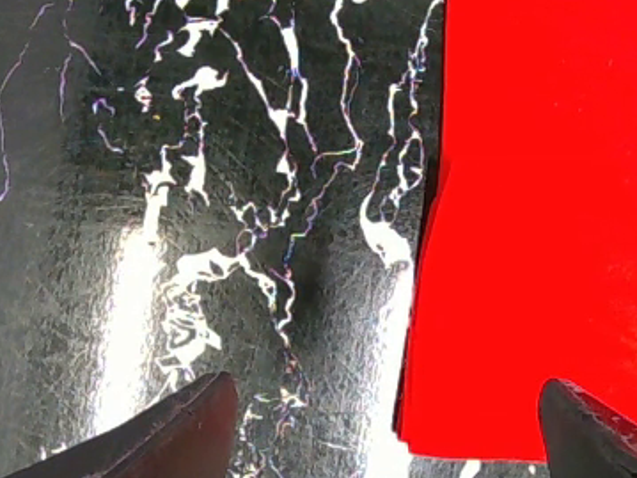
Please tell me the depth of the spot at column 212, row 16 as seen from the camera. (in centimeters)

~30.5 cm.

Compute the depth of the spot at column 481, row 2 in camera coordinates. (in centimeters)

~31.1 cm.

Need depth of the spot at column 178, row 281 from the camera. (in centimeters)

~30.3 cm.

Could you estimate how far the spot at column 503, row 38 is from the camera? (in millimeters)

~312 mm.

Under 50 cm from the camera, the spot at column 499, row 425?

Yes.

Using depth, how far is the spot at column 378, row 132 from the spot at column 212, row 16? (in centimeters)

~8.4 cm.

